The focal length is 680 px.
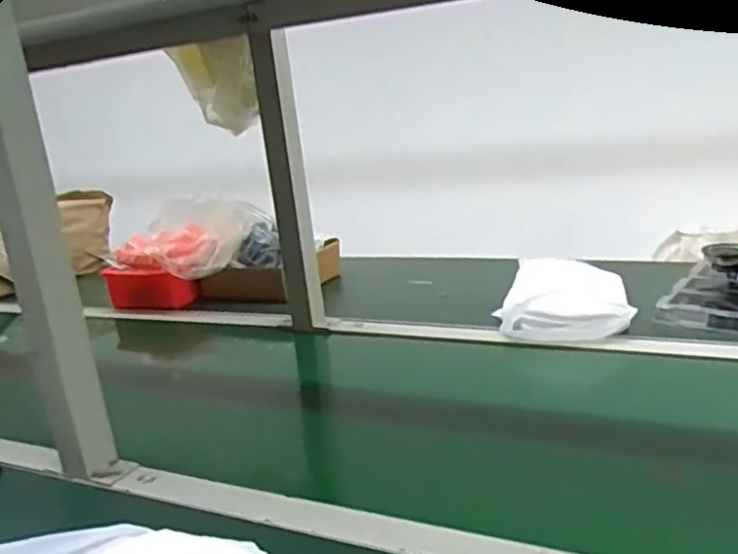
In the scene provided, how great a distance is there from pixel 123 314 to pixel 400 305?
1.777 feet

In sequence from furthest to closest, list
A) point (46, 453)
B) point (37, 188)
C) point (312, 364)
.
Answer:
1. point (312, 364)
2. point (46, 453)
3. point (37, 188)

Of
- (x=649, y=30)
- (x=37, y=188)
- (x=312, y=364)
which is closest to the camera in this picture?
(x=37, y=188)

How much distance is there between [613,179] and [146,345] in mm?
1543

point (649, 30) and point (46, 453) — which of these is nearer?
point (46, 453)

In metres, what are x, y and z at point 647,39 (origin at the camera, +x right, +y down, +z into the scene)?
(0.813, -0.694, 1.994)

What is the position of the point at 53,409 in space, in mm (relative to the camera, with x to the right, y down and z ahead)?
(-312, 131, 674)

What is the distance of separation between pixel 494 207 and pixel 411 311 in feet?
2.827

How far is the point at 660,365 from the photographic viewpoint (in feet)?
2.997

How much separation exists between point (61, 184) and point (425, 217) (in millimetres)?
955

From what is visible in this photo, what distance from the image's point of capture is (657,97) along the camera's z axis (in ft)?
6.922

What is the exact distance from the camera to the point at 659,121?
2138 millimetres

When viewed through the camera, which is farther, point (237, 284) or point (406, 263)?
point (237, 284)

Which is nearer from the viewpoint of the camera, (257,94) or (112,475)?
(112,475)

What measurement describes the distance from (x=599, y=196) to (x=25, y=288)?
75.56 inches

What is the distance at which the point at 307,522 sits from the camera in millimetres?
590

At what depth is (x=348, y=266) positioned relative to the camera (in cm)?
137.3

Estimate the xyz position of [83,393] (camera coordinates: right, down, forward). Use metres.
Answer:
(-0.279, 0.114, 0.669)

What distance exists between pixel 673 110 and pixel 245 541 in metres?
2.024

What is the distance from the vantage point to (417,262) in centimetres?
126.4

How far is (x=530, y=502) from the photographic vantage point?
1.013 m

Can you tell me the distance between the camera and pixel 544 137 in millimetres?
2007

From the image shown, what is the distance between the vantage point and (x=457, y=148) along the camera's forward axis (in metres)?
1.896
